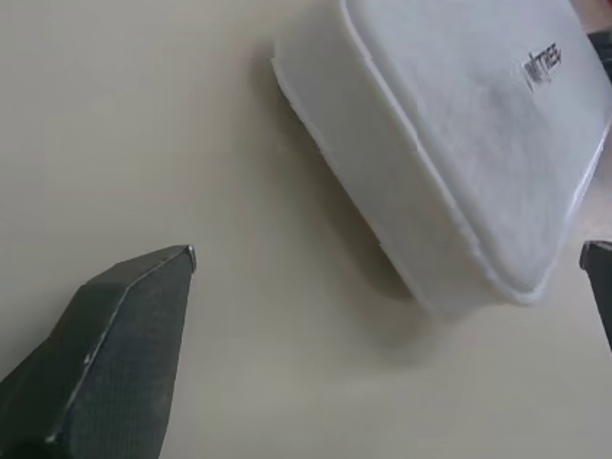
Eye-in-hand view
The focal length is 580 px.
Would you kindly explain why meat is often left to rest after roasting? Resting helps the meat keep more of its juices when it is sliced.
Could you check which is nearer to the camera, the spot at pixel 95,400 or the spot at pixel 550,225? the spot at pixel 95,400
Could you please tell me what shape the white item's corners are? Rounded
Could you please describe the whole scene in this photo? A white, box-like item with some dark lettering on top rests on a plain, pale surface. Dark gripper fingers reach in from the left and right edges, and part of something dark and something reddish shows at the top right corner.
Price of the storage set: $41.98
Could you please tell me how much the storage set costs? The storage set costs $41.98.
